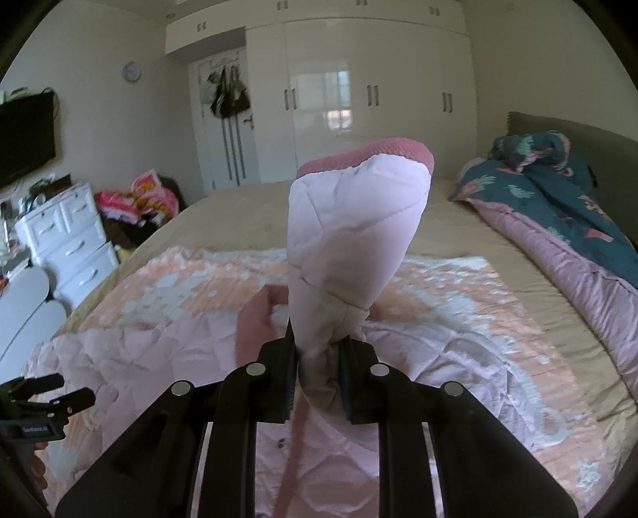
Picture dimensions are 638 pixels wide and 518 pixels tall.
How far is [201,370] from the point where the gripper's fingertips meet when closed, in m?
0.276

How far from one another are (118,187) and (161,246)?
4.802 ft

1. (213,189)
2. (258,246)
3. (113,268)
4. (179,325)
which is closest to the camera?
(179,325)

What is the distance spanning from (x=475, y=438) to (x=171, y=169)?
119.49 inches

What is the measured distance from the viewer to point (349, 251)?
7.5cm

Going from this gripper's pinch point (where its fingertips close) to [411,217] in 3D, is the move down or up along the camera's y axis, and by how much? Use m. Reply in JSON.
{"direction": "up", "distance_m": 0.050}

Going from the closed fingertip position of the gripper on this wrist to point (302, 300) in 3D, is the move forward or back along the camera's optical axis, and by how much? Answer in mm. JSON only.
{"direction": "back", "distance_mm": 42}

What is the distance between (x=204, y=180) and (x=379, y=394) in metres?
3.560

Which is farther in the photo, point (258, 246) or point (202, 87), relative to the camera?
point (202, 87)

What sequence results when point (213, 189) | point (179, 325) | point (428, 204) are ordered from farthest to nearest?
point (213, 189) > point (428, 204) > point (179, 325)

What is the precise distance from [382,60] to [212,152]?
92.66 inches

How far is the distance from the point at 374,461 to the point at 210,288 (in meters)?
0.477

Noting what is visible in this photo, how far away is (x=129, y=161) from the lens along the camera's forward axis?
1587mm

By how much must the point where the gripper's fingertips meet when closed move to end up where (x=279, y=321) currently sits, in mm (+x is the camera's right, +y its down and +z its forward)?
(-64, 63, 264)

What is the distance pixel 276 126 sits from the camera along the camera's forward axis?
2151 mm

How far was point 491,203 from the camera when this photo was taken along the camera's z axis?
0.720 metres

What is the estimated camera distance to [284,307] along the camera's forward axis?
16.57 inches

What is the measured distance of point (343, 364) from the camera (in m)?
0.080

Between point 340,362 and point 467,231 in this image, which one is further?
point 467,231

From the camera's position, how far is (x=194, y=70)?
2.164 metres

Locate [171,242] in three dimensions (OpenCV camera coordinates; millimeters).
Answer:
(-542, -69, 787)

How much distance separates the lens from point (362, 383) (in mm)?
70

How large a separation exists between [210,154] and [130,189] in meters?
1.454

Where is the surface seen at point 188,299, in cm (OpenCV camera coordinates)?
(-29.4, 8.6, 49.7)

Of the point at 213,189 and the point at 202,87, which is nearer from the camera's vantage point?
the point at 202,87

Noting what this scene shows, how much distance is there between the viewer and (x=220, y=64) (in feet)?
6.981

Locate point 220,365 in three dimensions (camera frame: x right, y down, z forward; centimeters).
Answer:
(-14.3, 15.2, 31.6)
